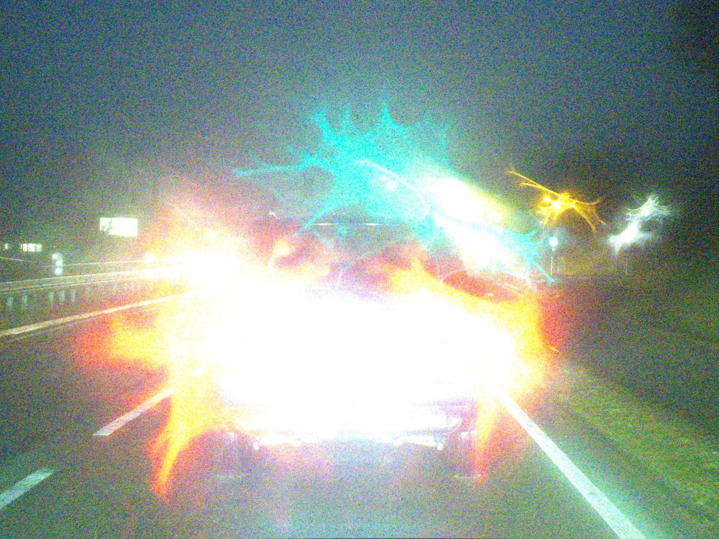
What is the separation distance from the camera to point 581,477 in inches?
404

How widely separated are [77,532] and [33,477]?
177 centimetres

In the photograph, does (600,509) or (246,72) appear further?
(600,509)

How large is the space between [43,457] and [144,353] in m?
2.60

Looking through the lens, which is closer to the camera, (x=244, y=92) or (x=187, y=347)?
(x=244, y=92)

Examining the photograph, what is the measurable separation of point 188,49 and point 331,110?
3.00 feet

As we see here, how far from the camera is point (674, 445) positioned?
11.1m

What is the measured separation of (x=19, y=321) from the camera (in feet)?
86.9

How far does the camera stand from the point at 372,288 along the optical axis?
904cm

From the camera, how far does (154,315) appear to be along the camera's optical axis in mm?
9045

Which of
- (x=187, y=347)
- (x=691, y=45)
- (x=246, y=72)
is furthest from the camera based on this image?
(x=691, y=45)

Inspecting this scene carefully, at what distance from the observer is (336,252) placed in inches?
360

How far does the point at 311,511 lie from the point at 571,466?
263cm

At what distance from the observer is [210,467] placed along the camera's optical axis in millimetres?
9078

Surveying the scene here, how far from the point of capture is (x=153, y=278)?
9178mm

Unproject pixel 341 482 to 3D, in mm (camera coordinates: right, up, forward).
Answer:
(-108, -1244, 9076)

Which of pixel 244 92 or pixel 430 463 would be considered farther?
pixel 430 463

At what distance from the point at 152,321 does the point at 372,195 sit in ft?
4.94

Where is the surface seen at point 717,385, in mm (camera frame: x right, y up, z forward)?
(3796, -1218, 16286)

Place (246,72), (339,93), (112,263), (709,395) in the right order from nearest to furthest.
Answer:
(246,72), (339,93), (709,395), (112,263)

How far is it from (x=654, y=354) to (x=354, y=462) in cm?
1265

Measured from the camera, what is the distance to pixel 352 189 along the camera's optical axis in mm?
8855

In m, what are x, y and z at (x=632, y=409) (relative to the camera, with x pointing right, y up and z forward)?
(2.40, -1.22, 13.54)
